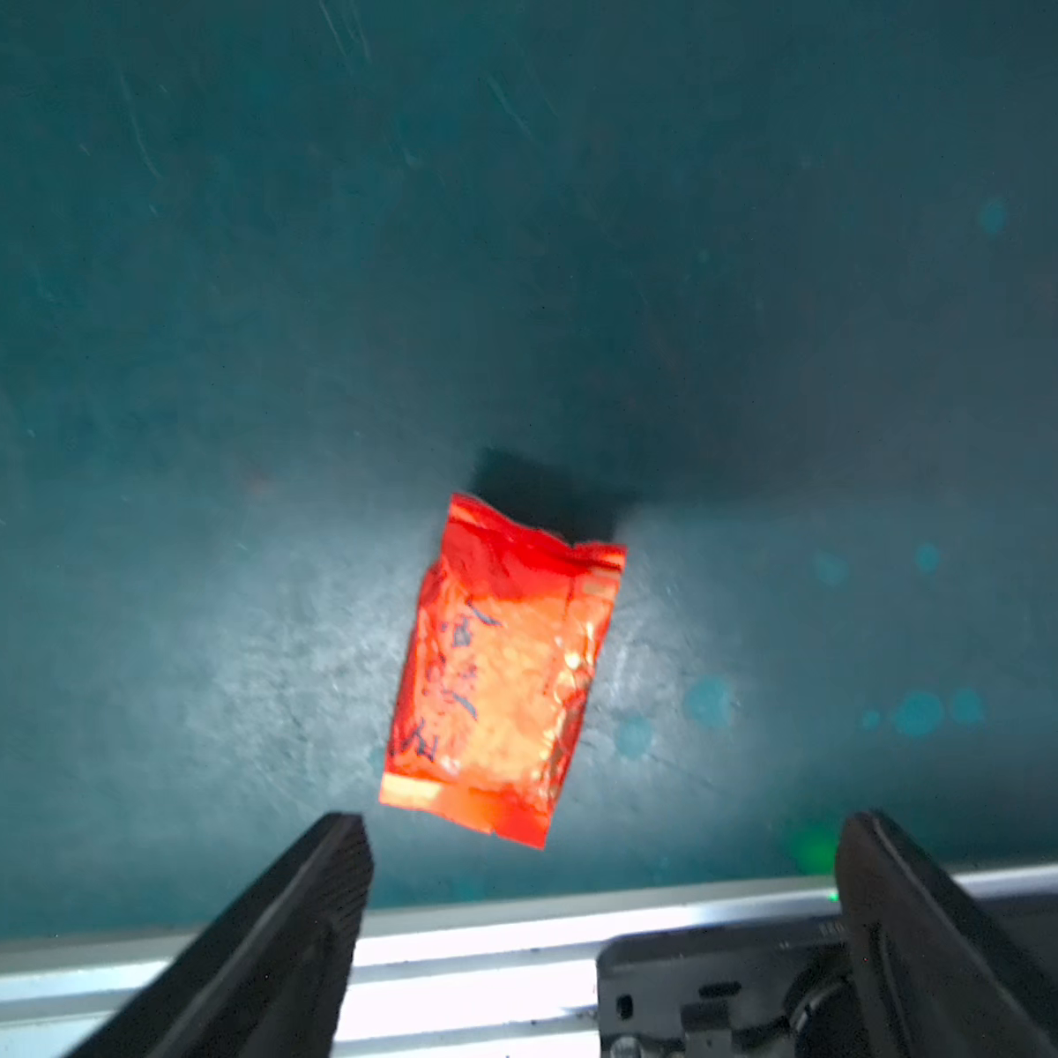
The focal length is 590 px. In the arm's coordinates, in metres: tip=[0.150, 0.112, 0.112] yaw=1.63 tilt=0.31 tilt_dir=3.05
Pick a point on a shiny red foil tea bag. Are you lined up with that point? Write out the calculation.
Shiny red foil tea bag: at (516, 592)
Going straight down, the gripper lands at: (572, 654)
Gap right in the image ≈ -0.017 m
Gap up in the image ≈ 0.017 m
Image right, in the arm's axes = (cos(yaw), sin(yaw)) = (cos(1.63), sin(1.63)) = (-0.059, 0.998)
Image up, in the arm's axes = (-sin(yaw), cos(yaw)) = (-0.998, -0.059)
Move = gap right × image right + gap up × image up = -0.017 × (-0.059, 0.998) + 0.017 × (-0.998, -0.059) = (-0.016, -0.018) m
New position = tip + move = (0.150, 0.112) + (-0.016, -0.018) = (0.134, 0.094) m
Distance to move = √((-0.016)² + (-0.018)²) = 0.024 m
Lined up (within 0.02 m)? 0.024 ≥ 0.02, so no
